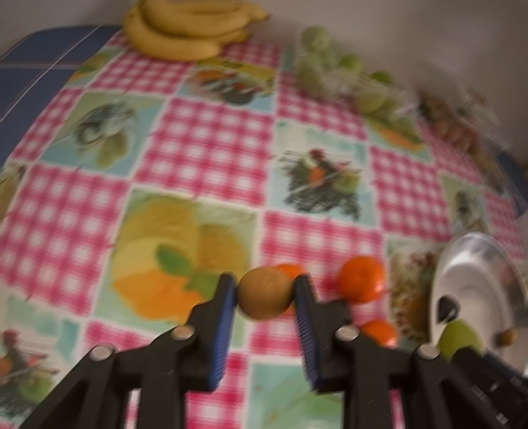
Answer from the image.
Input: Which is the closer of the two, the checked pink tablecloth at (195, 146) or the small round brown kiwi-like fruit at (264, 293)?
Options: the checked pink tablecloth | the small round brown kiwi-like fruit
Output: the small round brown kiwi-like fruit
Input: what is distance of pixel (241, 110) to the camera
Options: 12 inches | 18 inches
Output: 12 inches
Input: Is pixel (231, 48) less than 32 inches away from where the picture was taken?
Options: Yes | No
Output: Yes
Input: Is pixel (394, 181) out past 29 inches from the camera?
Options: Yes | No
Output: No
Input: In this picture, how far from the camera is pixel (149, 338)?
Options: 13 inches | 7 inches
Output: 7 inches
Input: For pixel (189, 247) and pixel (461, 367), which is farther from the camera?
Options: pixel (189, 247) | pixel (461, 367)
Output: pixel (189, 247)
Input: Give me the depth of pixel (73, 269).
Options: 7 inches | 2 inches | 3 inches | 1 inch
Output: 7 inches
